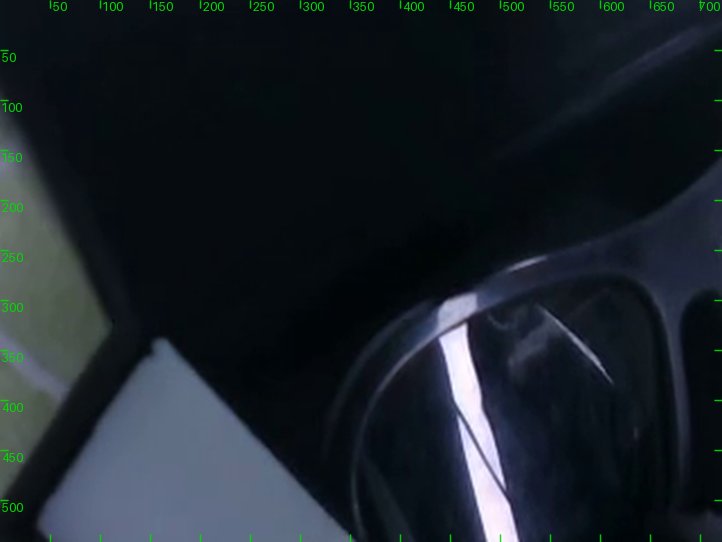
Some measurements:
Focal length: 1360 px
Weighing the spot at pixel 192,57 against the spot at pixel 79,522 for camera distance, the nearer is the spot at pixel 79,522.
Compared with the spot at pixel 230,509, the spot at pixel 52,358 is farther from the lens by 3.2 centimeters.
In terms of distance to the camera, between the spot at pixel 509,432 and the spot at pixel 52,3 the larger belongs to the spot at pixel 52,3.
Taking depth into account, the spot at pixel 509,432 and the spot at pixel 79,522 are 5.7 centimeters apart.
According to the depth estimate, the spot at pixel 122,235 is 17.3 centimeters from the camera.
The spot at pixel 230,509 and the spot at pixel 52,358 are 4.2 centimeters apart.
